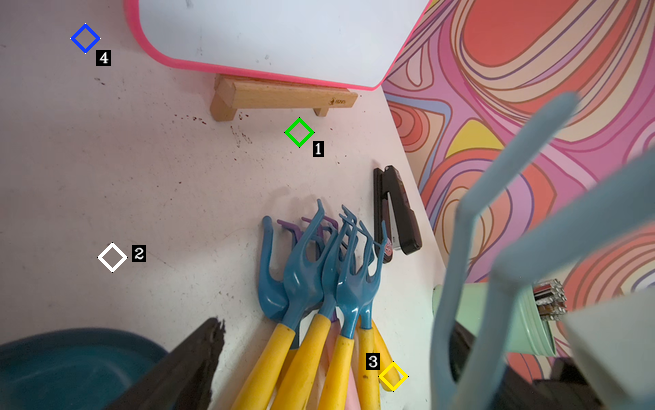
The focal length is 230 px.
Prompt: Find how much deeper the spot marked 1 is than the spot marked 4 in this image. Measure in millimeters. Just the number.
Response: 135

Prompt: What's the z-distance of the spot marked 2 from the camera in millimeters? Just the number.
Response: 147

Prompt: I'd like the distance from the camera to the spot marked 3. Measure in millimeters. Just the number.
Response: 275

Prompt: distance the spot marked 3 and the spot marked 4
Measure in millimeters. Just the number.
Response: 415

